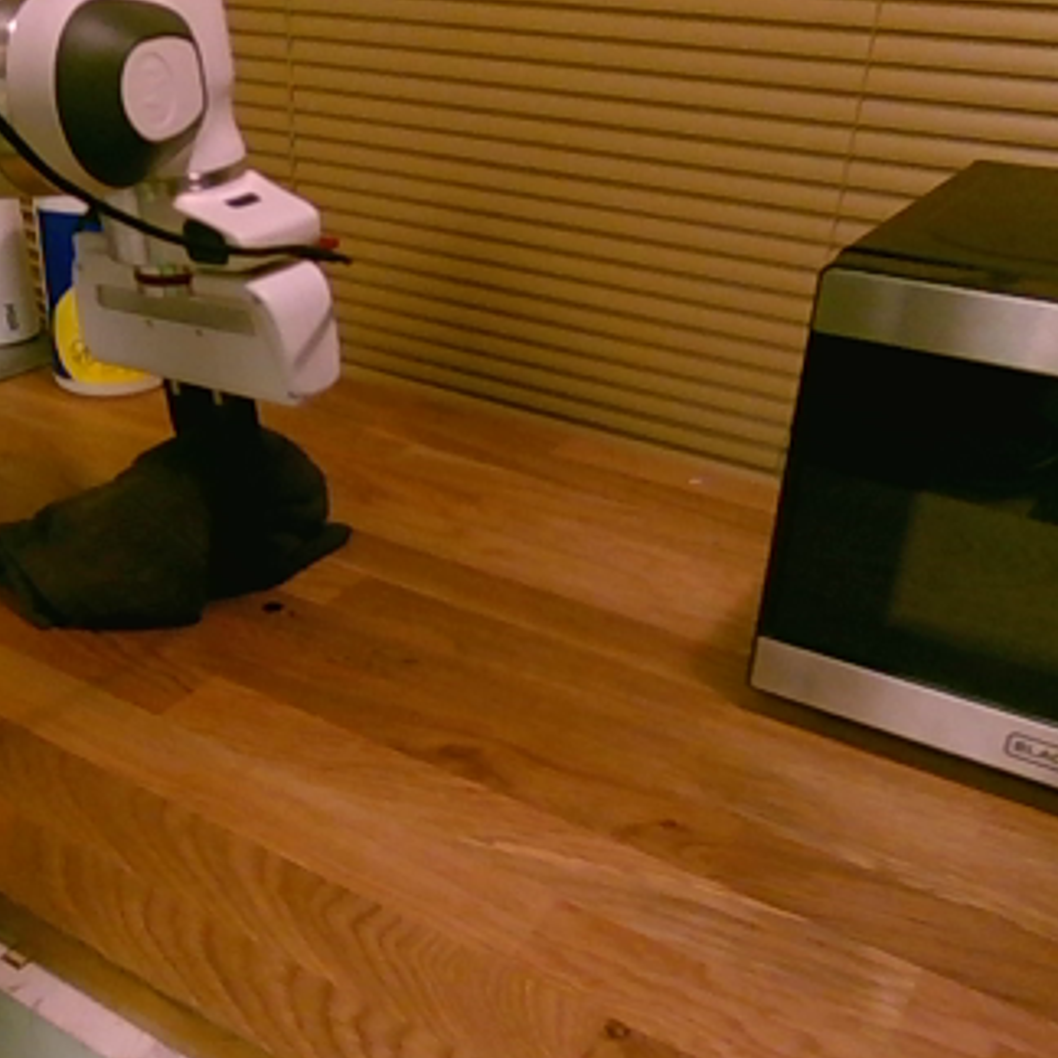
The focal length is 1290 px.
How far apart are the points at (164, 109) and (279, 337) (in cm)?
12.8
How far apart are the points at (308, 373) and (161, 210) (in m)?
0.115
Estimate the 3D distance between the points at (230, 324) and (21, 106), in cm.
17.1
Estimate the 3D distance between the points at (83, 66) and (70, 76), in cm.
0.7
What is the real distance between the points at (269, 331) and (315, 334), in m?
0.025
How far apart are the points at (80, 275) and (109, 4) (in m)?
0.228
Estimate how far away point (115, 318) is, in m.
0.789
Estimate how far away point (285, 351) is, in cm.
69.0
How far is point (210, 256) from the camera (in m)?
0.680
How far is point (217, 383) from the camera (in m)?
0.750
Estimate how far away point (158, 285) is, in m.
0.725
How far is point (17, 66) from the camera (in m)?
0.578
